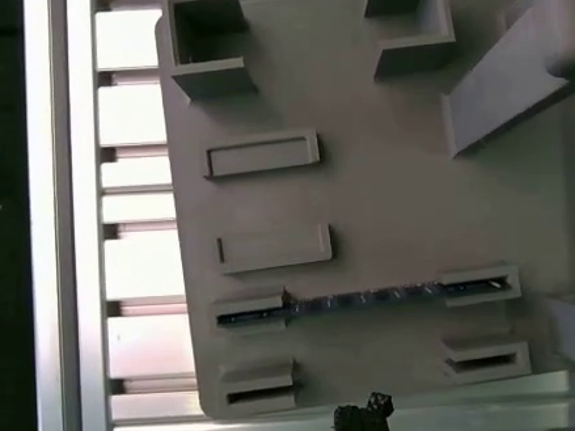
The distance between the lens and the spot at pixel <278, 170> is 0.26 m.
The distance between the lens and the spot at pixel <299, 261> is 0.25 m.
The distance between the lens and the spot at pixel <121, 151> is 0.28 m.
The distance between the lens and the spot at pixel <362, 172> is 0.26 m.
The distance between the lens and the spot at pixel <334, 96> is 0.26 m.
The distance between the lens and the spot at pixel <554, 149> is 0.26 m.
